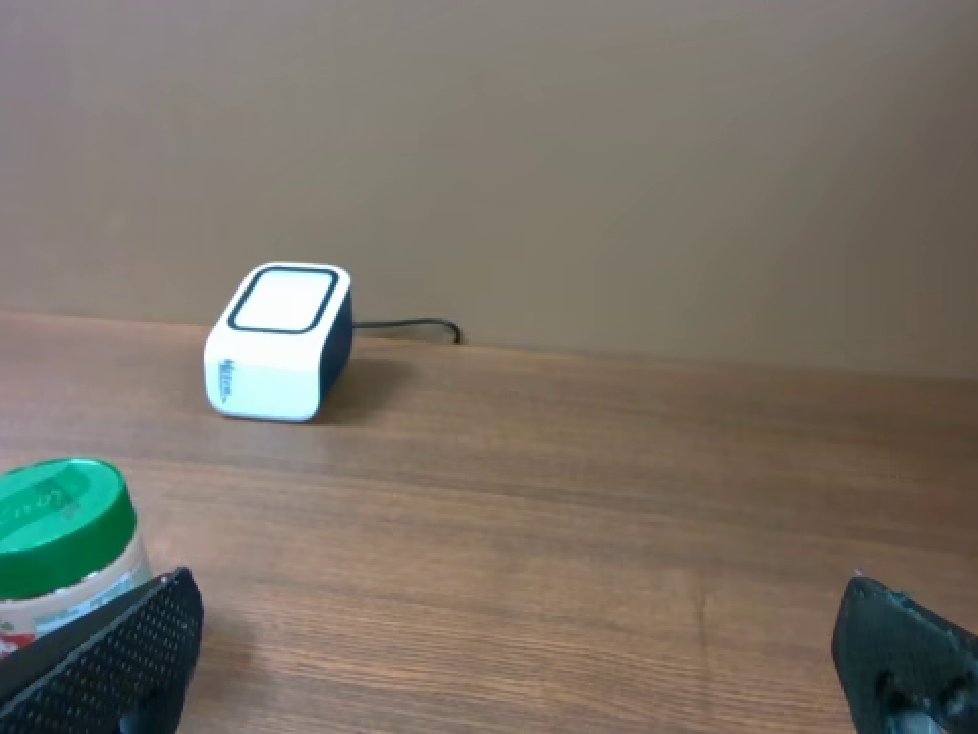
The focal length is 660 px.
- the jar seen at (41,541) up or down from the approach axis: down
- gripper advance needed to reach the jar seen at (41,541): 13 cm
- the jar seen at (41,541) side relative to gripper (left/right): left
